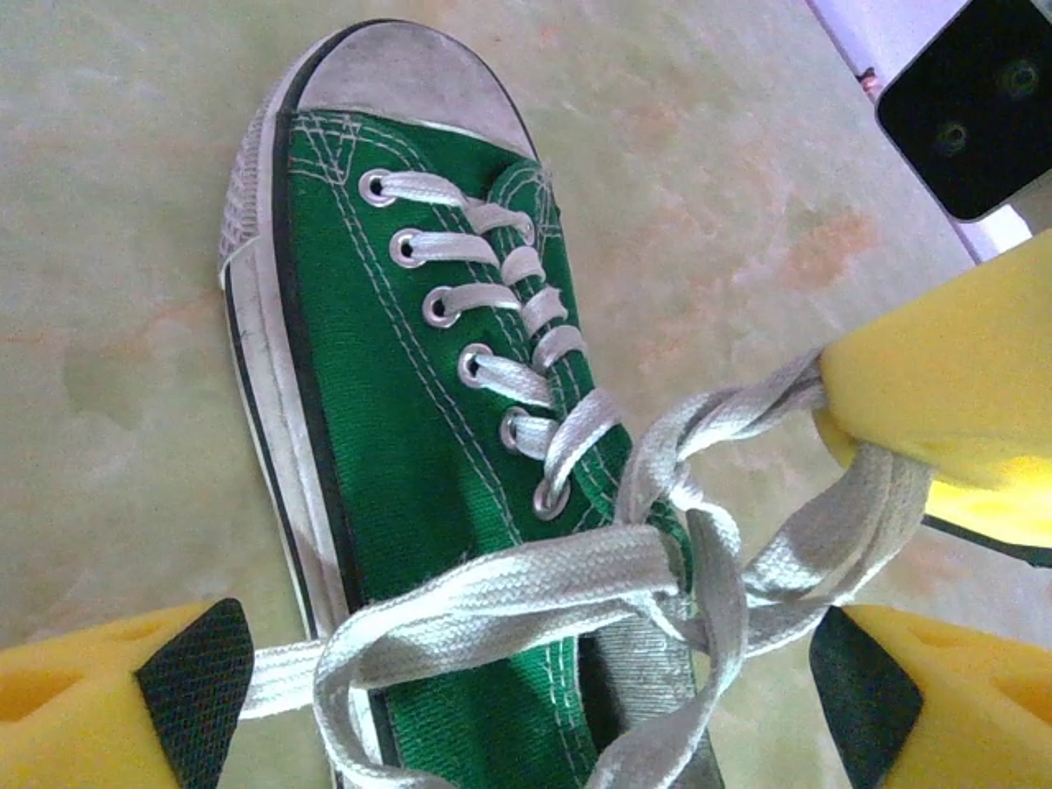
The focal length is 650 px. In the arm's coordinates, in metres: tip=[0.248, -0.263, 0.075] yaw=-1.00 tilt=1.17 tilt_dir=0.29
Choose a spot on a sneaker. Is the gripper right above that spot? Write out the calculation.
Sneaker: at (411, 477)
Spot straight below the gripper: (533, 595)
Error right in the picture ≈ -0.010 m
Error up in the picture ≈ 0.029 m
Picture right, in the arm's axes = (cos(yaw), sin(yaw)) = (cos(-1.00), sin(-1.00)) = (0.540, -0.841)
Picture up, in the arm's axes = (-sin(yaw), cos(yaw)) = (0.841, 0.540)
Move = error right × picture right + error up × picture up = -0.010 × (0.540, -0.841) + 0.029 × (0.841, 0.540) = (0.019, 0.024) m
Target = tip + move = (0.248, -0.263) + (0.019, 0.024) = (0.267, -0.239) m
Distance to move = √(0.019² + 0.024²) = 0.031 m
Lined up (within 0.02 m)? 0.031 ≥ 0.02, so no
